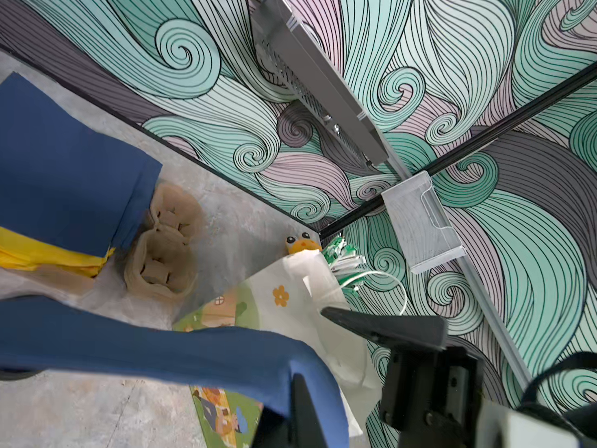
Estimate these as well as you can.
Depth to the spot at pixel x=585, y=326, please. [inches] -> Around 25.2 in.
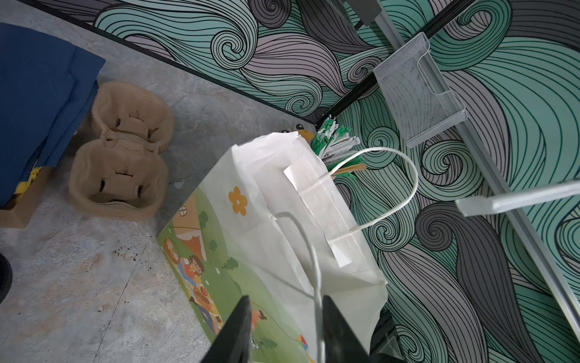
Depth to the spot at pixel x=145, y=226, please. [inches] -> Around 13.3 in.
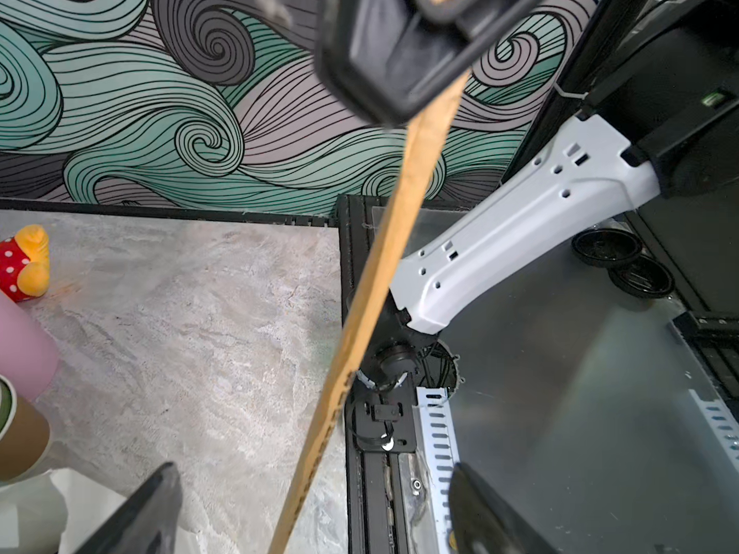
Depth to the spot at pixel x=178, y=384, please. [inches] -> Around 15.7 in.
